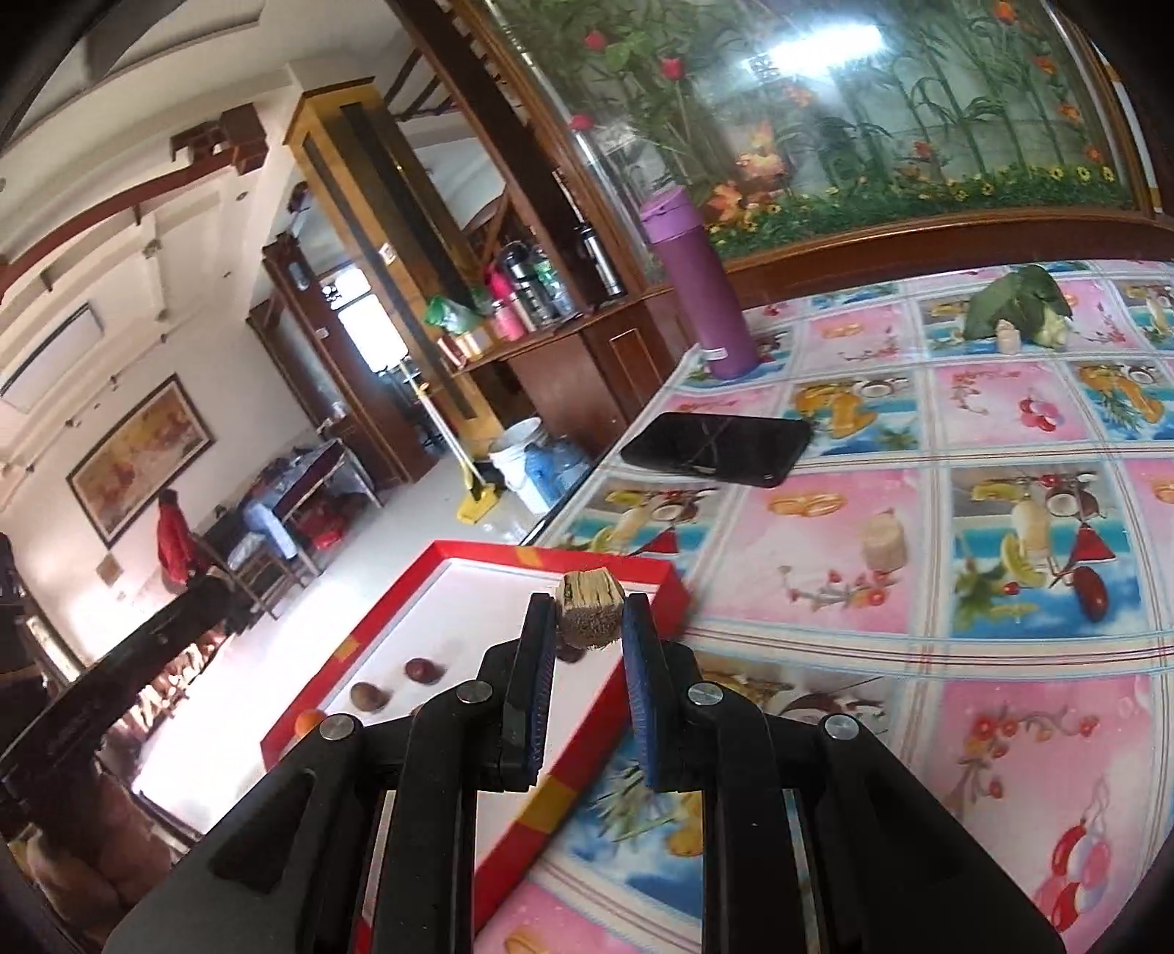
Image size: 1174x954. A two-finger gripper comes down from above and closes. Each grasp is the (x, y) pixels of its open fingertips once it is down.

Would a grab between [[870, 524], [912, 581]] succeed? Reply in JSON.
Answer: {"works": true}

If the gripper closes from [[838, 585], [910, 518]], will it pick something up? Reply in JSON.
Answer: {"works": true}

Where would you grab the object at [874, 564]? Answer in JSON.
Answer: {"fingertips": [[861, 525], [907, 589]]}

